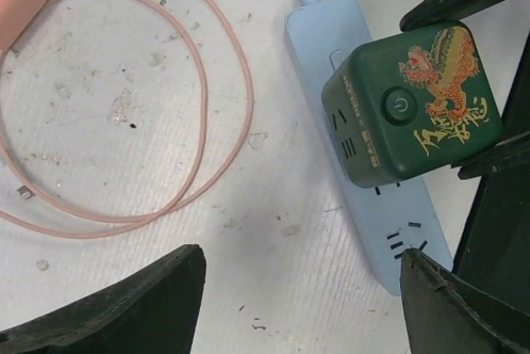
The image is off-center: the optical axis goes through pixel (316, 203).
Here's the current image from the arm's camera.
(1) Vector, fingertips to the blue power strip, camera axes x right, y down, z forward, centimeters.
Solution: (4.9, -1.3, 11.8)
